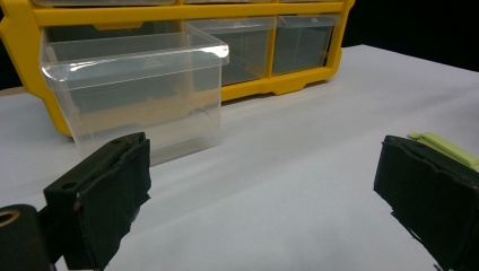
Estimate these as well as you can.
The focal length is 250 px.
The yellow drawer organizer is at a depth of 18.1 cm.
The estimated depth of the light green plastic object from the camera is 25.3 cm.
